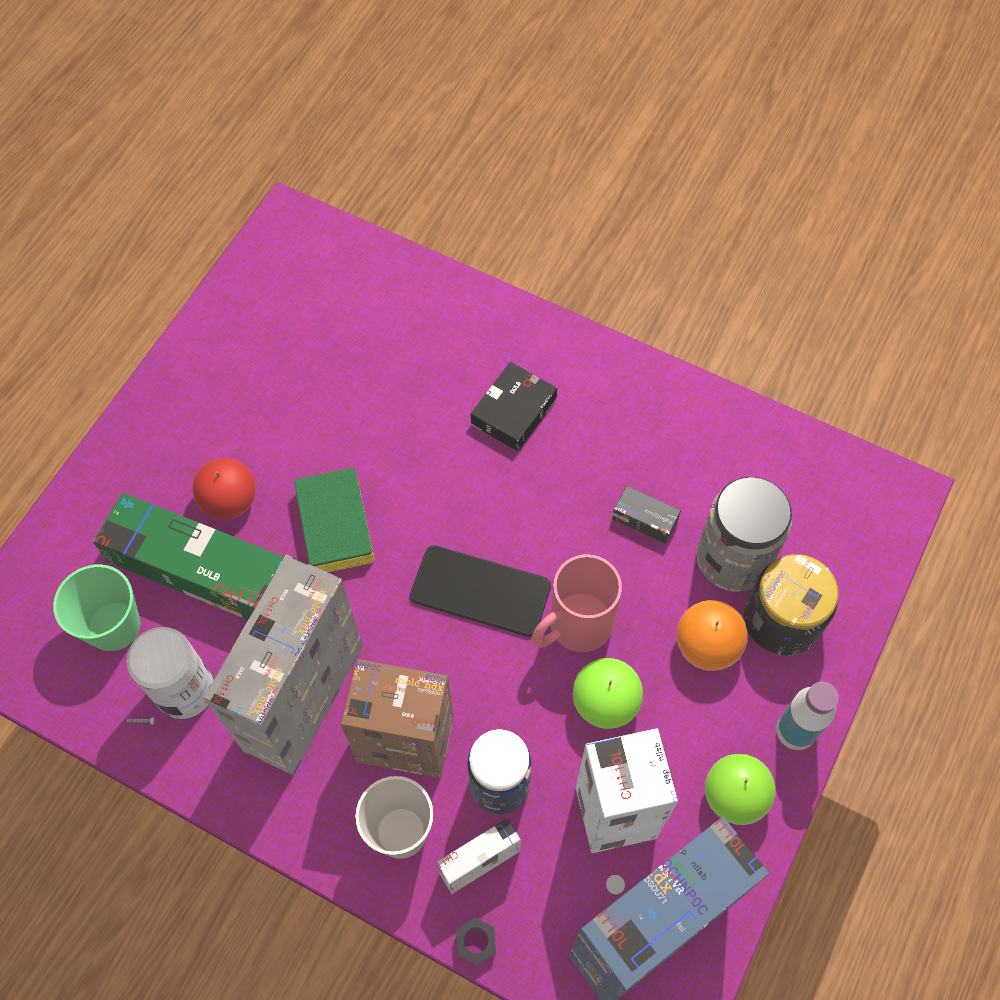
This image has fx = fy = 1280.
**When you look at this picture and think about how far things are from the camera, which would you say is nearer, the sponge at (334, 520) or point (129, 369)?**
sponge at (334, 520)

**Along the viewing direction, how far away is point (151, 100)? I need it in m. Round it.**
2.6

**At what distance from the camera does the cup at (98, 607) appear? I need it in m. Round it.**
1.4

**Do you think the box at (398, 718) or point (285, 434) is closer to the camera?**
box at (398, 718)

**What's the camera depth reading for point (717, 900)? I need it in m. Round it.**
1.1

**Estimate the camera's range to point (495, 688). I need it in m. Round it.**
1.4

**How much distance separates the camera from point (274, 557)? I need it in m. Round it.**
1.4

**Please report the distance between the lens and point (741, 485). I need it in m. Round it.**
1.4

